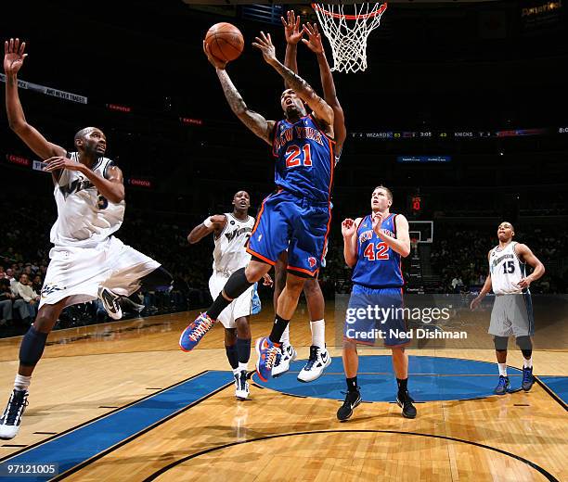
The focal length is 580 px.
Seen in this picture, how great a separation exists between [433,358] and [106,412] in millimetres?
5730

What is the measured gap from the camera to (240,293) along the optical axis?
4109 mm

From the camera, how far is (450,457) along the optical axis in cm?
406

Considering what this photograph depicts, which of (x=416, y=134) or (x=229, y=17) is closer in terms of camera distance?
(x=229, y=17)

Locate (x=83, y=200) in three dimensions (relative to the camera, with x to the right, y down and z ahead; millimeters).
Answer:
(-1450, -293, 4238)

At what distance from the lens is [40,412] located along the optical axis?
542 centimetres

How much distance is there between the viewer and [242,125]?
29781 mm

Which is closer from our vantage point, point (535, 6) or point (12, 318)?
point (12, 318)

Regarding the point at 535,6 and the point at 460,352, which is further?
the point at 535,6

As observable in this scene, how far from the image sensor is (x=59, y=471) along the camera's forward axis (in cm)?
373

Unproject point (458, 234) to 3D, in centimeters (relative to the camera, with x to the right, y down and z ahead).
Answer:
(908, -31, 3033)

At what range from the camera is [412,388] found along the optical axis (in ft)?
22.3

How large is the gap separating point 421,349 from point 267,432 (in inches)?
250

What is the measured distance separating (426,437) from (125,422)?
2528 millimetres

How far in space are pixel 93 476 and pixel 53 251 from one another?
1611mm

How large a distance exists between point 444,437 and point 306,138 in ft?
8.44

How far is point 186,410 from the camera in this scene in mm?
5566

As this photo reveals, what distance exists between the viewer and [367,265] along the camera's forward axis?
216 inches

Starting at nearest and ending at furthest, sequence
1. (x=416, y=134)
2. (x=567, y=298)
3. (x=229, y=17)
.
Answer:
(x=567, y=298) → (x=229, y=17) → (x=416, y=134)

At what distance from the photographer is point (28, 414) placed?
209 inches

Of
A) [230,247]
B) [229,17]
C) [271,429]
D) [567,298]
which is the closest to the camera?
[271,429]

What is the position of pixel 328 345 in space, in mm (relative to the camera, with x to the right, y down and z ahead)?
(829, 1964, 11000)

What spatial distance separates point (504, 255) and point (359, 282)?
2238mm
